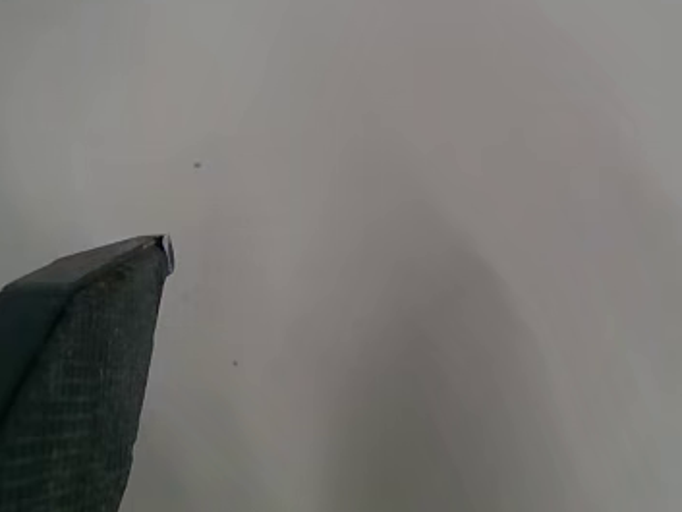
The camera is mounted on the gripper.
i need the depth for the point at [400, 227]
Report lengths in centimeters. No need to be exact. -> about 15 centimeters
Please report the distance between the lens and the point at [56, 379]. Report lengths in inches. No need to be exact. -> about 3 inches
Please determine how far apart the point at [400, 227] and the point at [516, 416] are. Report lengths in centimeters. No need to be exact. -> about 4 centimeters
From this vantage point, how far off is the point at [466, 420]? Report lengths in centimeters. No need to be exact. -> about 13 centimeters
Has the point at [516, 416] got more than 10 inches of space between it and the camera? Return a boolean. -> false
